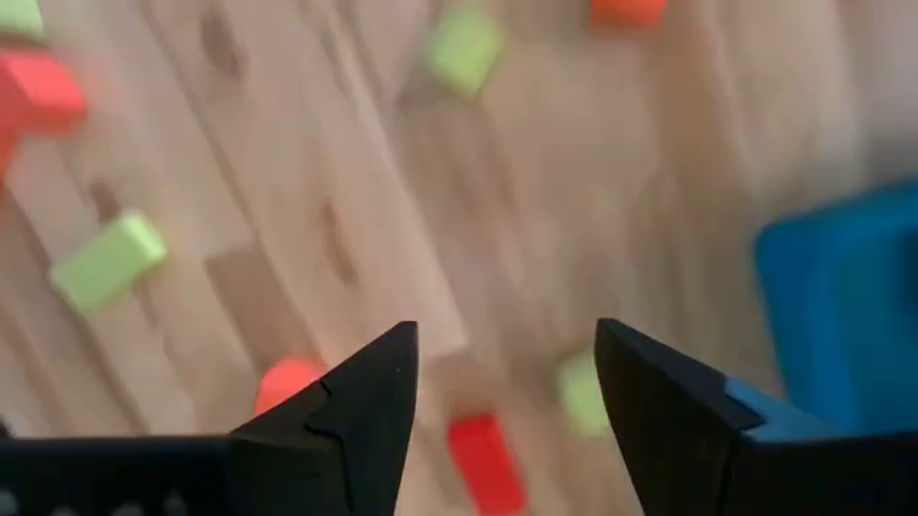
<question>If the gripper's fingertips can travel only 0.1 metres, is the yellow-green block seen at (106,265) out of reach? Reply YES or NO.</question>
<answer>YES</answer>
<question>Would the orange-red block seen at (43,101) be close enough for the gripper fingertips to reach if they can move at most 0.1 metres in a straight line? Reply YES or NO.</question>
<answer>NO</answer>
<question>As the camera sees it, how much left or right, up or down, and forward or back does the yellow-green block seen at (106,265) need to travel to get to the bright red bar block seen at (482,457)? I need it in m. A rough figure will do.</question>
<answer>Right by 0.21 metres, down by 0.11 metres, forward by 0.02 metres</answer>
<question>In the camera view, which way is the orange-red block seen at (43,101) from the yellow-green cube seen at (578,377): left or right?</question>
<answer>Left</answer>
